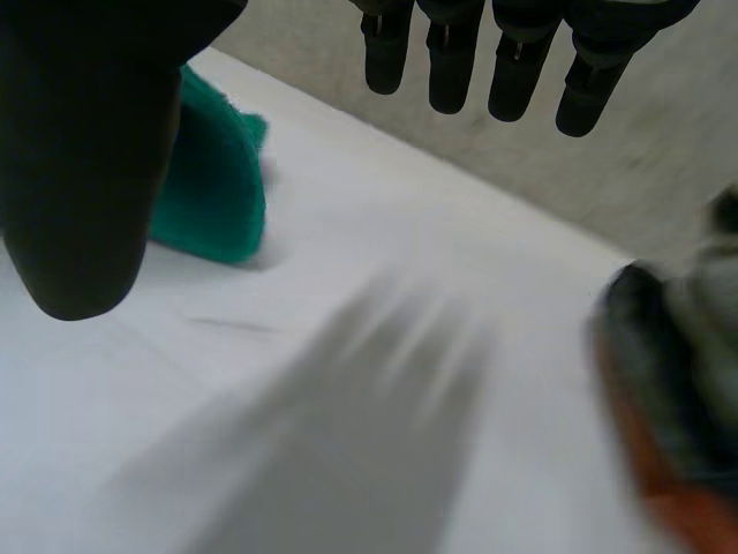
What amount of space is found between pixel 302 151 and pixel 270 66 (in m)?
0.343

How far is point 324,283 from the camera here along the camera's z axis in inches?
11.32

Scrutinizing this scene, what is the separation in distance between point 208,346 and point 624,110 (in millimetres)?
566

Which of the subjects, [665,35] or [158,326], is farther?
[665,35]

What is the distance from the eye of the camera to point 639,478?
0.232 m

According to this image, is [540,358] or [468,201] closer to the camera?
[540,358]

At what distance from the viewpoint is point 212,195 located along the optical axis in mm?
240

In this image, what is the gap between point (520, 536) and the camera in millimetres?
184

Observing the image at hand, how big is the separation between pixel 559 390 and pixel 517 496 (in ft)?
0.321

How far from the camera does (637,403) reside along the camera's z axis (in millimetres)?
239

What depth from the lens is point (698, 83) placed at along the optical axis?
51.1cm

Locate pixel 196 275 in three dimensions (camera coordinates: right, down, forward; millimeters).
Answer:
(-93, 1, 252)

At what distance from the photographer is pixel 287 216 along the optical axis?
1.130 ft

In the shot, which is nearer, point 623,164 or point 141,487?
point 141,487

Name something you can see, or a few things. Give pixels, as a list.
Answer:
- towel [212, 173]

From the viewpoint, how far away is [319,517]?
6.40 inches

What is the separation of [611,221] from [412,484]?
0.537 metres

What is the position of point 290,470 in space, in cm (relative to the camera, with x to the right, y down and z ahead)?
(-2.9, 7.6, 17.4)
